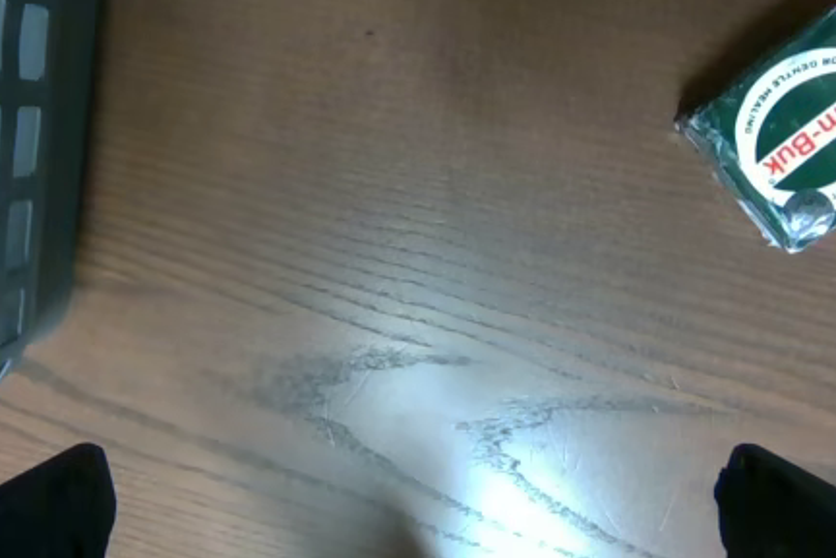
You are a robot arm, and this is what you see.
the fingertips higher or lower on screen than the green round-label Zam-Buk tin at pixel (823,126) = Lower
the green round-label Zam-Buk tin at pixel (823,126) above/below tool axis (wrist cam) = 2 centimeters up
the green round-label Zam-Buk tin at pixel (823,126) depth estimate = 21 centimeters
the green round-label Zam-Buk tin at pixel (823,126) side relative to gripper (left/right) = Right
